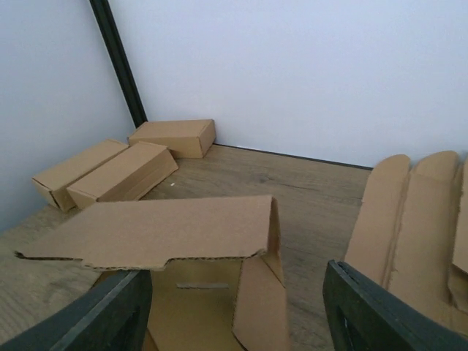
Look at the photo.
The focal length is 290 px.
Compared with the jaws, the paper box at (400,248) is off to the right.
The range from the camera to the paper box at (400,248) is 0.351 m.
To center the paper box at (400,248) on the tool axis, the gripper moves 0.204 m right and 0.159 m down.
